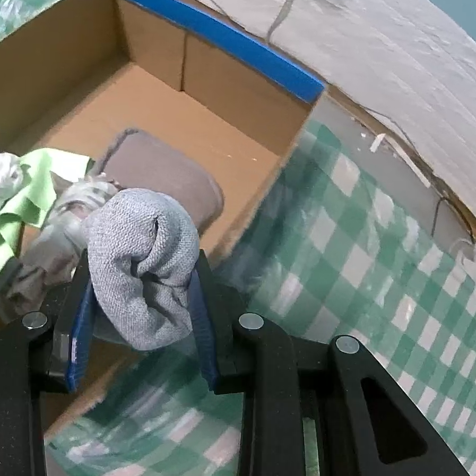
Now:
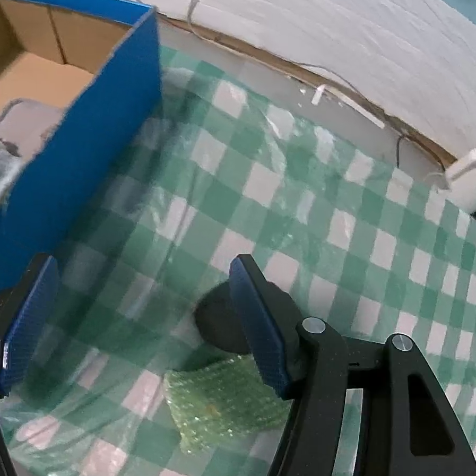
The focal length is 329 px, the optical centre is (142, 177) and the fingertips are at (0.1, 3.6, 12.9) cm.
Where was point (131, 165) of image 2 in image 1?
[253, 233]
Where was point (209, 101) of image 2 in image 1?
[329, 174]
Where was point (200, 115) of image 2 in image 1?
[320, 190]
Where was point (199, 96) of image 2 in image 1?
[320, 168]
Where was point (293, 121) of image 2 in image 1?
[392, 208]
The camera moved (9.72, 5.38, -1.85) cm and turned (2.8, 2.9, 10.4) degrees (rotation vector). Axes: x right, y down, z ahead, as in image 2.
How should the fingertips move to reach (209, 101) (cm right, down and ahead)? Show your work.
Match in image 1: (329, 174)
Lens distortion: too large to triangulate
Estimated depth ≈ 30.7 cm
Right of the camera ≈ 6.5 cm
Down from the camera ≈ -7.3 cm
From the fingertips = (right, down, depth) - fingertips = (6.5, -7.3, 30.7) - (0.1, 3.6, 12.9) = (6.4, -10.9, 17.8) cm
Between the fingers? no
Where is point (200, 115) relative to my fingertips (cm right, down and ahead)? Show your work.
Match in image 1: (320, 190)
Lens distortion: too large to triangulate
Estimated depth ≈ 29.8 cm
Right of the camera = (x - centre x) * depth / focal length = (200 - 142) * 29.8 / 329 = 5.3 cm
Down from the camera = (y - centre y) * depth / focal length = (115 - 177) * 29.8 / 329 = -5.6 cm
From the fingertips = (right, down, depth) - fingertips = (5.3, -5.6, 29.8) - (0.1, 3.6, 12.9) = (5.2, -9.2, 16.9) cm
Between the fingers? no
